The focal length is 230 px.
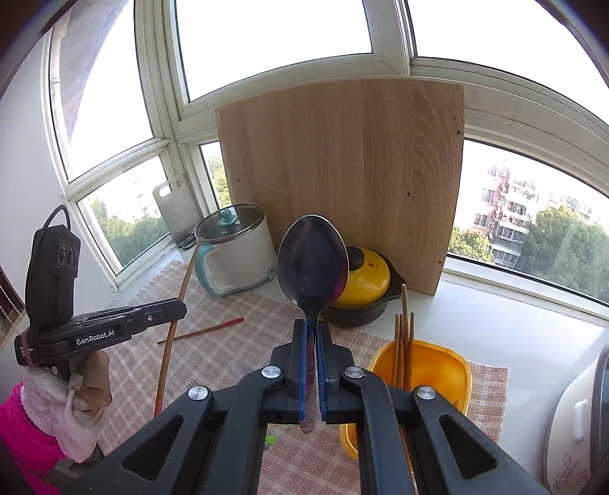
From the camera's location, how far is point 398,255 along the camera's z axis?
44.6cm

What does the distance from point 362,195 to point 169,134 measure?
69.0 centimetres

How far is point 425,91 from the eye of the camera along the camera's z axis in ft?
0.828

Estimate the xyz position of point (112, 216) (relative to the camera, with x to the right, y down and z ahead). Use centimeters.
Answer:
(-65.4, -16.4, 57.4)

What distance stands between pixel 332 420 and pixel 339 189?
0.424 m

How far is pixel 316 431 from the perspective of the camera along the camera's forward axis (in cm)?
28.1

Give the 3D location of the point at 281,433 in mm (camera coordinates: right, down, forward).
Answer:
(-38, 251, 283)

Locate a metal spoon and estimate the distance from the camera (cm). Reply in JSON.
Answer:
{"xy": [312, 262], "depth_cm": 12.5}

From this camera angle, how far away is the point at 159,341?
439 mm

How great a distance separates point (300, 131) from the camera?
0.406 m

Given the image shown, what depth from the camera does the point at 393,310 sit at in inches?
17.06

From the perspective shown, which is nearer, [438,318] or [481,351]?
[481,351]

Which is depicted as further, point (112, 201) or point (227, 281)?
point (112, 201)

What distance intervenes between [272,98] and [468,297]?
59.1 centimetres

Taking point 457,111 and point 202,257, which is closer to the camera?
point 457,111

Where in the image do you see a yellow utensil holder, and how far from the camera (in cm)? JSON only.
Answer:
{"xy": [437, 372], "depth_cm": 23.2}

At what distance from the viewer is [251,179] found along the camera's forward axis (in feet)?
1.763

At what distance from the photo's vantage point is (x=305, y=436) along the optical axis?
0.902 feet

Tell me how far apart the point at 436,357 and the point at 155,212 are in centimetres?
91.0
